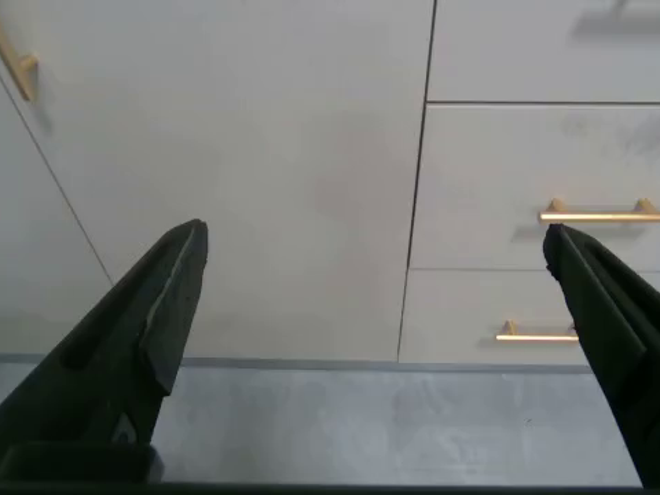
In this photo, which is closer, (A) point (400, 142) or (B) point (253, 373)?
(A) point (400, 142)

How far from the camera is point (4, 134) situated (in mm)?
487

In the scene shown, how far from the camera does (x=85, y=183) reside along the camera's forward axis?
0.533 meters

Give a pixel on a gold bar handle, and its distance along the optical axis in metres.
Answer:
[609, 213], 0.517 metres

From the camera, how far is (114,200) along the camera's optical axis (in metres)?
0.550

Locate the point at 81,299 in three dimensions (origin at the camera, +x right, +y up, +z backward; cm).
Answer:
(-38.0, -7.9, -69.8)

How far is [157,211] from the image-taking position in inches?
22.06

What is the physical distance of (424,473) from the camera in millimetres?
659

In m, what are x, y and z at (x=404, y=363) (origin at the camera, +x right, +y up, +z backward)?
(0.132, -0.204, -0.785)

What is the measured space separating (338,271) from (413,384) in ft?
0.841

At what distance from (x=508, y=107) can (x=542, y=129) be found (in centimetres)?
4.7

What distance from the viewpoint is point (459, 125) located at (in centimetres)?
45.2

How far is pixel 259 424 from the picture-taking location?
72.6cm

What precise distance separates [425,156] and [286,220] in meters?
0.190

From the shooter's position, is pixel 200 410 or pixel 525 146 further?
pixel 200 410

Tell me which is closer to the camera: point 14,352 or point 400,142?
point 400,142

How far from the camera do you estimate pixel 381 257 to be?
61.3cm

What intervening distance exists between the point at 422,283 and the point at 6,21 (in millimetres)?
554
